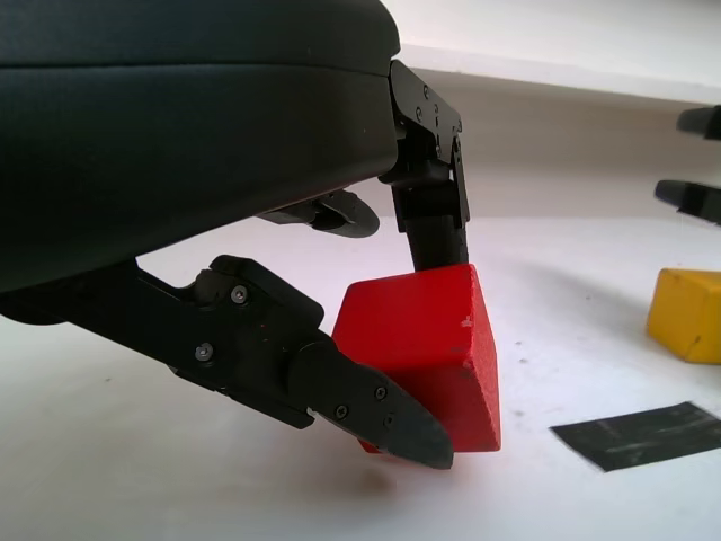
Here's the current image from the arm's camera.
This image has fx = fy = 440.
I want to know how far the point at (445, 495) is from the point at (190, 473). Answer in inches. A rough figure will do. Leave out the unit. 4
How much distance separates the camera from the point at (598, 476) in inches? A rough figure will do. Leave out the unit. 7
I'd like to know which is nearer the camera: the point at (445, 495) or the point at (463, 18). point at (445, 495)
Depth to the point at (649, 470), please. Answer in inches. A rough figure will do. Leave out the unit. 7
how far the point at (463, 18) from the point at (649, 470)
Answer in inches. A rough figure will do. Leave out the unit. 19
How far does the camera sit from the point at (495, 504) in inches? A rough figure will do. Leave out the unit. 6
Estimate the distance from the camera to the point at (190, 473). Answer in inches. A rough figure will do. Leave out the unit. 6
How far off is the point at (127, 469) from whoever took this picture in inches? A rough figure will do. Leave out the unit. 6
